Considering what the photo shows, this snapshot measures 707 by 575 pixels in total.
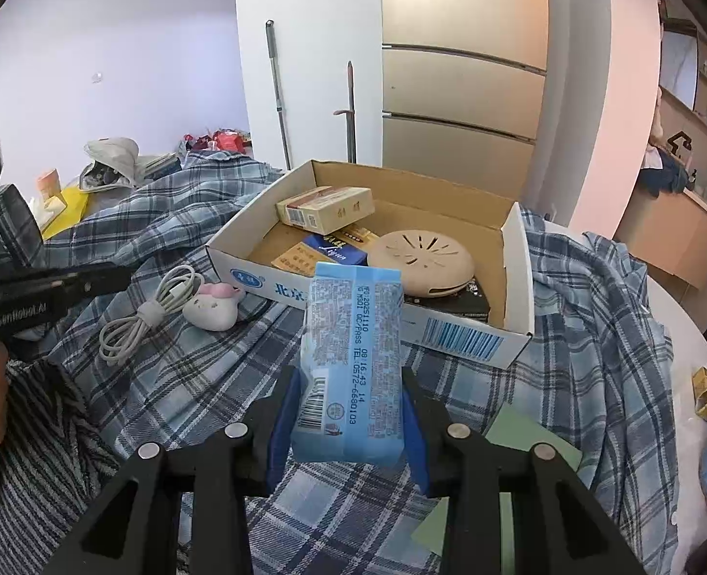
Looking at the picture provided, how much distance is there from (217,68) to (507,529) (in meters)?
3.614

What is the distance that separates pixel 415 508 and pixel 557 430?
10.6cm

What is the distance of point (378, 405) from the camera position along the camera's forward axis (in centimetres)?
9.9

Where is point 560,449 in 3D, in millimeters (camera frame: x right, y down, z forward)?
(127, 95, 128)

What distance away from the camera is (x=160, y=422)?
5.68 inches

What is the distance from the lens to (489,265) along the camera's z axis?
0.847 feet

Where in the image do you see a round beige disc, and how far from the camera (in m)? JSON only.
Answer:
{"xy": [423, 263], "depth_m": 0.205}

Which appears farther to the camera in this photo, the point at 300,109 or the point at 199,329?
the point at 300,109

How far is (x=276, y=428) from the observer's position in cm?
7.6

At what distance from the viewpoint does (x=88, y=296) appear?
0.442ft

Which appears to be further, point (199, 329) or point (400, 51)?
point (400, 51)

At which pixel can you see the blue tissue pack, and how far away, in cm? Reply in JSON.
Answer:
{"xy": [352, 362], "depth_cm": 10.7}

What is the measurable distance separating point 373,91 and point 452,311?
56.97 inches

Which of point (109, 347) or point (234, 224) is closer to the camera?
point (109, 347)

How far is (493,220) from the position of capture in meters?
0.293

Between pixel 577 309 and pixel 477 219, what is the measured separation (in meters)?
0.143

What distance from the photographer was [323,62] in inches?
47.14

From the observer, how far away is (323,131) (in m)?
1.477

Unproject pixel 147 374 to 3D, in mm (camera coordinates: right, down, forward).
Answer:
(-144, 60, 167)
